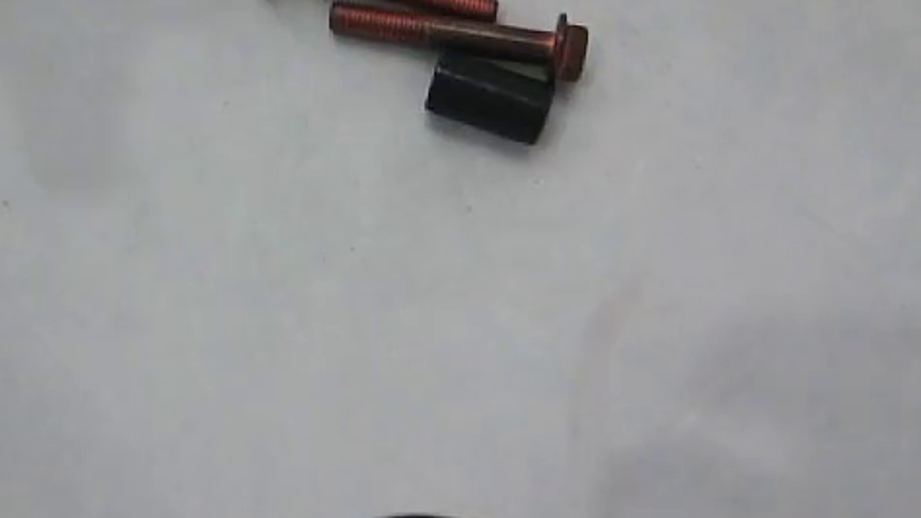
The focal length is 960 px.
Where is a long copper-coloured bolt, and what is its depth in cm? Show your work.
Pixel: (561, 49)
Edges: (342, 2), (584, 52)
Size in pixels = sqrt((584 - 342)^2 + (52 - 2)^2) = 247 px
Real size ≈ 6.7 cm
Depth = focal length * real size / size in pixels = 960 * 6.7 / 247 = 26.0 cm
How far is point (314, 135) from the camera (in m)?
0.27
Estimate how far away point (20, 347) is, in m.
0.26
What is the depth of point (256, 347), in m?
0.26
